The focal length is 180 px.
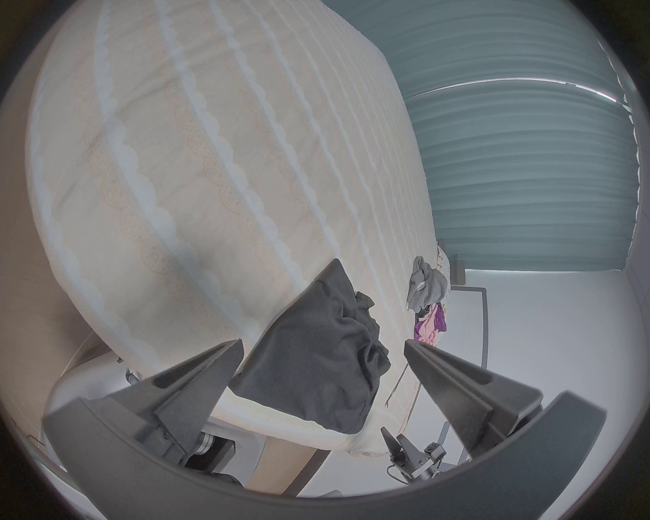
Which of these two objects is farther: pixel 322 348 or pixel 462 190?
pixel 462 190

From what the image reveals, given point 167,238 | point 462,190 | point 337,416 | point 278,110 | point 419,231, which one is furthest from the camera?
point 462,190

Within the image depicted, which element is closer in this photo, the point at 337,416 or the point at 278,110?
the point at 278,110

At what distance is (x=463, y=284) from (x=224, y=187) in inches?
77.90

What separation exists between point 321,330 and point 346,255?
0.120 m

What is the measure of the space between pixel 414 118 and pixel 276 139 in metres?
1.536

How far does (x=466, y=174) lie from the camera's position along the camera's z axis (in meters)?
1.106

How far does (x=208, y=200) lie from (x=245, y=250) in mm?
54

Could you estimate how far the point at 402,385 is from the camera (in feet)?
2.055

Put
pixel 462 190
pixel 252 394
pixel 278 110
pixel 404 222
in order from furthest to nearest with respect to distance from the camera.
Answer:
pixel 462 190 > pixel 404 222 > pixel 278 110 > pixel 252 394

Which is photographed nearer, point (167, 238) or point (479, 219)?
point (167, 238)

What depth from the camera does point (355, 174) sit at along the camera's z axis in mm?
295

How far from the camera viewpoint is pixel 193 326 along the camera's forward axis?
0.114 metres

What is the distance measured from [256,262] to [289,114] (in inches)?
7.33

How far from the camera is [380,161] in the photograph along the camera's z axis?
1.259 ft

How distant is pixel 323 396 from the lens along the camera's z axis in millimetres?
217

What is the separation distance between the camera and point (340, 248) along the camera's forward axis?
0.857ft

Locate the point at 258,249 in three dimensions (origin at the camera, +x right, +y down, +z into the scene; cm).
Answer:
(-6.3, -1.0, 16.1)

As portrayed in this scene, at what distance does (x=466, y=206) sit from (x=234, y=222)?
179.7cm

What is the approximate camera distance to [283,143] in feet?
0.582

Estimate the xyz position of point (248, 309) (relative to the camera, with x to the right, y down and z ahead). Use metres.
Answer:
(-0.070, 0.046, 0.153)

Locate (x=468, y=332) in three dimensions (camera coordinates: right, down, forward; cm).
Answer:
(110.0, 55.9, 105.2)

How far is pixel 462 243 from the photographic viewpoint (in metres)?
1.493
